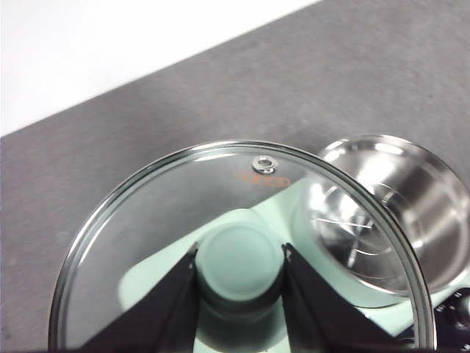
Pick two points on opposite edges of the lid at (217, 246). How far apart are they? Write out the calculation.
Physical size ≈ 15.3 cm
Edge pixels: (71, 248), (409, 244)
Apparent size = √((409 − 71)² + (248 − 244)²) = 338 px
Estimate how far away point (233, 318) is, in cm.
10.4
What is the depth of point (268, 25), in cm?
62.0
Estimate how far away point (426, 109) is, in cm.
53.3
